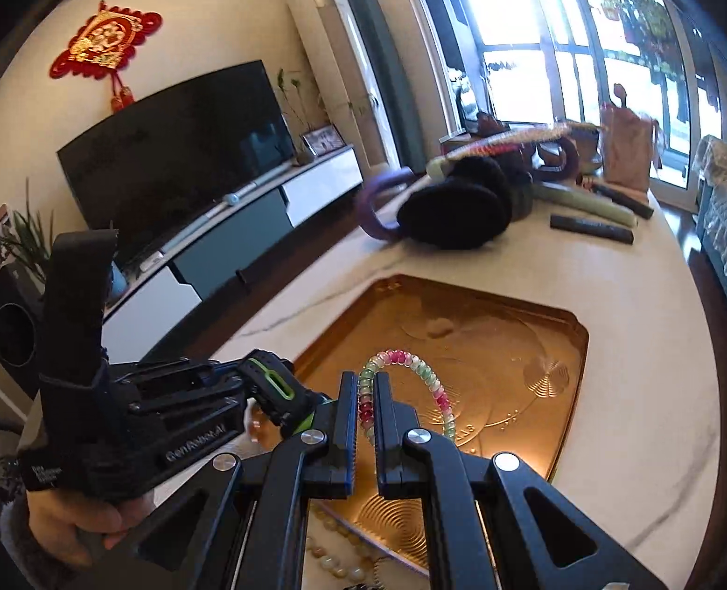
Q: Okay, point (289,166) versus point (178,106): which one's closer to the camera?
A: point (178,106)
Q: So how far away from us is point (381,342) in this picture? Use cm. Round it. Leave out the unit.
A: 30
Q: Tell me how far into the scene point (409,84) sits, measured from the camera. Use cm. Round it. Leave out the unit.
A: 162
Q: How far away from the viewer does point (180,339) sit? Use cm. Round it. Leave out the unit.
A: 103
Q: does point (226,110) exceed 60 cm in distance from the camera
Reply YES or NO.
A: YES
